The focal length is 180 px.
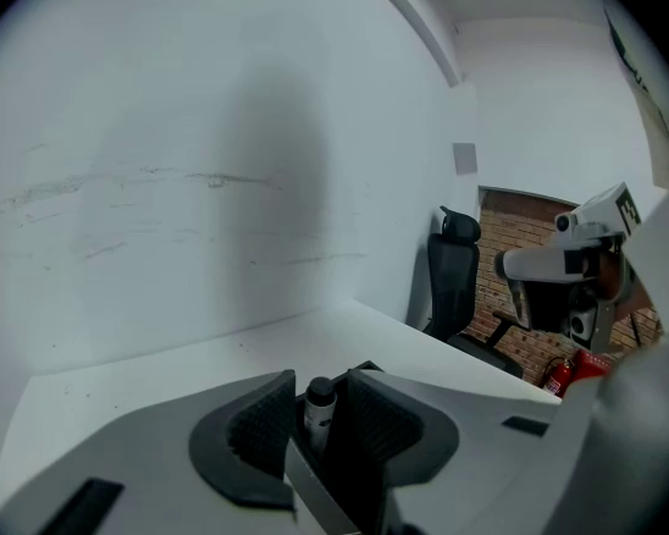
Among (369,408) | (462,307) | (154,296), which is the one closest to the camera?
(369,408)

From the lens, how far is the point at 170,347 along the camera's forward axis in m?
0.224

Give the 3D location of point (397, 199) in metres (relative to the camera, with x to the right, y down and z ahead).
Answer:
(0.218, -0.235, 0.613)

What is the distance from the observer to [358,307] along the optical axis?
1.650ft

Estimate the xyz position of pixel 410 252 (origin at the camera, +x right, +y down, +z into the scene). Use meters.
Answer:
(0.335, -0.070, 0.787)

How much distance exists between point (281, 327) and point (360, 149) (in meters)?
0.474

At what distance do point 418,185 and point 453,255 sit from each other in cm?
40.4

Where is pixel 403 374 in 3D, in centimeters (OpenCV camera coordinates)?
(11.5, 17.2, 26.5)

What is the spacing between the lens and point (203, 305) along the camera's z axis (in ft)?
0.861

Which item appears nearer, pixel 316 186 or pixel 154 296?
pixel 154 296

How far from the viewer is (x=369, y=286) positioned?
1.983 ft

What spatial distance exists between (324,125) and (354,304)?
0.452 meters

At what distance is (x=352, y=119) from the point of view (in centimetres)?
39.6

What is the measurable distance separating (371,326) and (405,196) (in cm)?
50.2

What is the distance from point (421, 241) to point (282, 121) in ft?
2.543

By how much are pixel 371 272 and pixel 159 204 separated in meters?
0.556

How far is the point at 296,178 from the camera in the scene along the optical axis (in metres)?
0.338

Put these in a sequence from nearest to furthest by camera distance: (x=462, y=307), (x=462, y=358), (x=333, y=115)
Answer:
(x=462, y=358) → (x=333, y=115) → (x=462, y=307)

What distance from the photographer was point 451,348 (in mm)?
343

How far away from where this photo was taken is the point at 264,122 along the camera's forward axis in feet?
0.869

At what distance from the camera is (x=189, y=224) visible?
227 millimetres

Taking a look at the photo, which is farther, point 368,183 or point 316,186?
point 368,183
